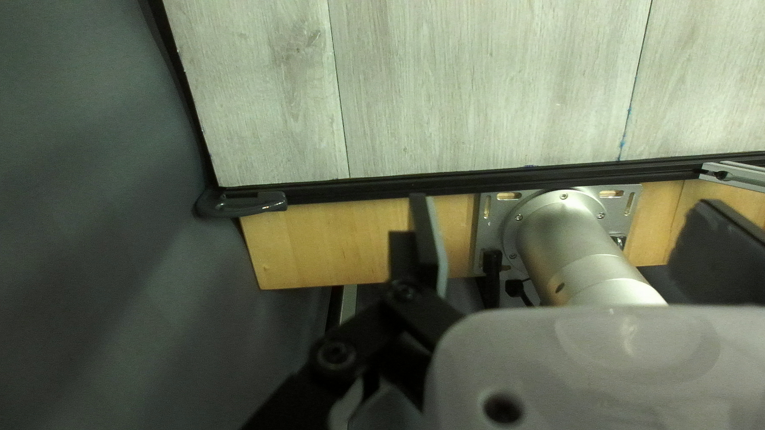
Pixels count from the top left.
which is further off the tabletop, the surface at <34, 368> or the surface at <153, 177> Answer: surface at <34, 368>
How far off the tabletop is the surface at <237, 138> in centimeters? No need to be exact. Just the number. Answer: 0
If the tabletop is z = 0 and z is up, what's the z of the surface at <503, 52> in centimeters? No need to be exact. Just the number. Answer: 0
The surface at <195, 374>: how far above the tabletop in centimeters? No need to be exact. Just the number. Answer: 17
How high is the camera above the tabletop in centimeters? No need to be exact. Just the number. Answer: 45
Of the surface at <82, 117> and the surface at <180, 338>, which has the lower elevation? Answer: surface at <82, 117>
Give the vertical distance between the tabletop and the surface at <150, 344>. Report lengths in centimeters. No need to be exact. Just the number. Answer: 19
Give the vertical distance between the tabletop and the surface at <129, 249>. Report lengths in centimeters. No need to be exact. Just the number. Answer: 15
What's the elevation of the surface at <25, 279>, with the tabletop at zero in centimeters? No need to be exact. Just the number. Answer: 24
